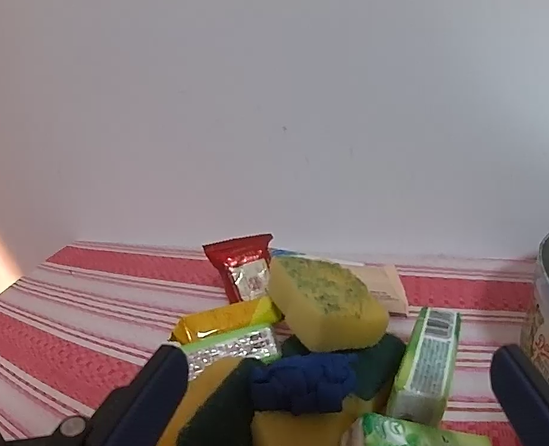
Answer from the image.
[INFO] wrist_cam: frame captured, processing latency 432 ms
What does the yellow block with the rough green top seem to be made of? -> It seems to be made of sponge foam with a rough scouring layer on top.
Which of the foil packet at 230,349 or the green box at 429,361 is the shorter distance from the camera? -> green box
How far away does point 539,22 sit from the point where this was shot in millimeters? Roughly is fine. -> 243
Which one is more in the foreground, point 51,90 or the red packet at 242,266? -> red packet at 242,266
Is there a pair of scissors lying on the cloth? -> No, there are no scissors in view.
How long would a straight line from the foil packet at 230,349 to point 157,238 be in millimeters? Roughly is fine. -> 326
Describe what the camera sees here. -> A pile of small items, including sponges, shiny wrapped packets and green cartons, sits on a striped cloth in front of a plain pale wall. Two dark gripper fingers reach in from the lower left and right, and part of a container shows at the right edge.
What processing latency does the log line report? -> The log line reports a processing latency of 432 ms.
